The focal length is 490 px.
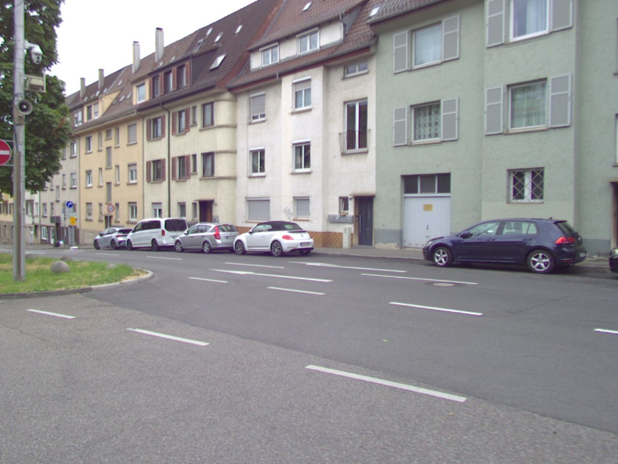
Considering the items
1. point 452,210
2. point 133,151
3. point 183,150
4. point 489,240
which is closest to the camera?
point 489,240

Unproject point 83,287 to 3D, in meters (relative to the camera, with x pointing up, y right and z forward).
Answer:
(-1.24, -5.11, 10.63)

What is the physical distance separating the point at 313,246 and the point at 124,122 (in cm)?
2338

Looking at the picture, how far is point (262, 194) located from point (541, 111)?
14.3 meters

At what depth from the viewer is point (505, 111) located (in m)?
17.9

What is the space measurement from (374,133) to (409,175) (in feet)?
8.25

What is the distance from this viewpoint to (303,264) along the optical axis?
17538 millimetres

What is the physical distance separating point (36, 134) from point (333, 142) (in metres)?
13.7

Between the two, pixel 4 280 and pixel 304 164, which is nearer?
pixel 4 280

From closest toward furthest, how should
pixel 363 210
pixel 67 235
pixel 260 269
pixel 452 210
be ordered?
pixel 260 269, pixel 452 210, pixel 363 210, pixel 67 235

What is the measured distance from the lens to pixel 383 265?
17.0 meters

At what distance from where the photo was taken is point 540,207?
1731cm

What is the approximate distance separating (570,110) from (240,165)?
55.9ft

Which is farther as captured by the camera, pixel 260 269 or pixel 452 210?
pixel 452 210

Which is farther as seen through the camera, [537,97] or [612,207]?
[537,97]

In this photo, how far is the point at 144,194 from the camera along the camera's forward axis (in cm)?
3517

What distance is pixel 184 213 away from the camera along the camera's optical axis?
32120 mm

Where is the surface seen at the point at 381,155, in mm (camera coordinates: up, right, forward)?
(3253, 3082, 21919)

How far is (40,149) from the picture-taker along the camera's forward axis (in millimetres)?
13335

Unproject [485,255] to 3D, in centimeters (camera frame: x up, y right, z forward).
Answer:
(-62, 488, 1470)

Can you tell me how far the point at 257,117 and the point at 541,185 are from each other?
616 inches

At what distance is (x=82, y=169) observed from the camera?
43440mm

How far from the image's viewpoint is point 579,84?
16692mm
